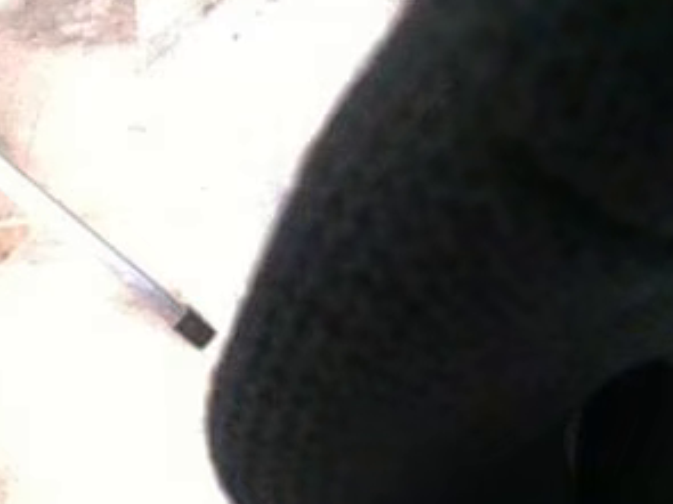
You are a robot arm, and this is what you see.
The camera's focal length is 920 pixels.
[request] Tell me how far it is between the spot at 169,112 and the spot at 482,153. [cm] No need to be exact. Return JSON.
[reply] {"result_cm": 90}
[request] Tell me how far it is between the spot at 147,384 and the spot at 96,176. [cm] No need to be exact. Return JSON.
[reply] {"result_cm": 23}
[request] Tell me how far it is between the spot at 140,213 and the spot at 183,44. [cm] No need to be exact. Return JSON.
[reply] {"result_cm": 19}
